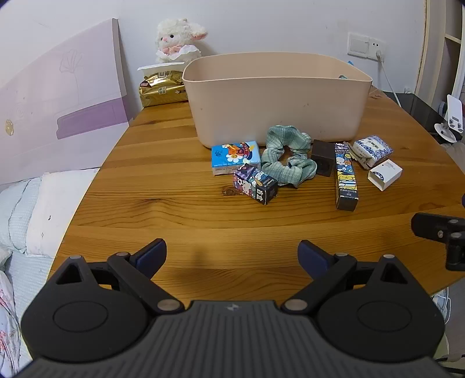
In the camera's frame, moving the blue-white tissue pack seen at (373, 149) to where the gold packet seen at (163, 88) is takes 392 millimeters left, 193 millimeters up and 202 millimeters forward.
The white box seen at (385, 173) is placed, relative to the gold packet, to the right in this shot.
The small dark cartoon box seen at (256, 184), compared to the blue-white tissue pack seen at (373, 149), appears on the left side in the image.
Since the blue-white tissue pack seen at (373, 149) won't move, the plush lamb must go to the right in the image to meet it.
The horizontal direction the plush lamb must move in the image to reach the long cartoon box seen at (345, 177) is right.
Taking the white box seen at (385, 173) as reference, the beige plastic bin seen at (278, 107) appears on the left side in the photo.
